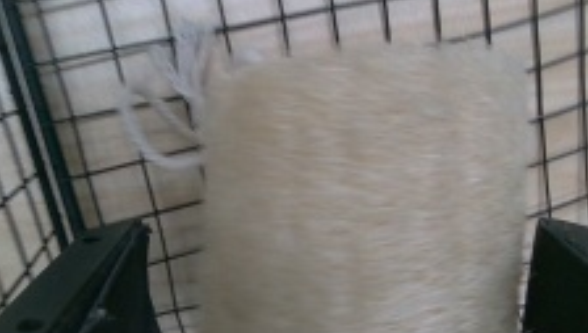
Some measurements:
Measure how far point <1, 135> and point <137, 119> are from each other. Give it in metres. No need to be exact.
Roughly 0.03 metres.
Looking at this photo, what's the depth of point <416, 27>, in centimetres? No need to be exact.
That's 14 centimetres.
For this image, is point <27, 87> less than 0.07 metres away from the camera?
Nope.
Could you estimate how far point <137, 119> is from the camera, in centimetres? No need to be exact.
Looks like 14 centimetres.
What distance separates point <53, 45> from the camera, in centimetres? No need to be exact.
Close to 13 centimetres.
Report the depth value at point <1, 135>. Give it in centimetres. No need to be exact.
I'd say 13 centimetres.
